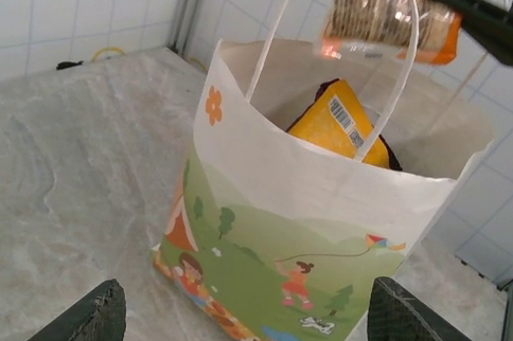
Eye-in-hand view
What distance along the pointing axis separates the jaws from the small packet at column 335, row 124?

Approx. 24 cm.

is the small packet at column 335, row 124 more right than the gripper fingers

Yes.

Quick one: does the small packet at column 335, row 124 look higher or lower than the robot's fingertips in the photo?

Higher.

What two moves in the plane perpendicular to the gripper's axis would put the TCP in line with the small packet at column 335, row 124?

Right by 7 cm, down by 6 cm.

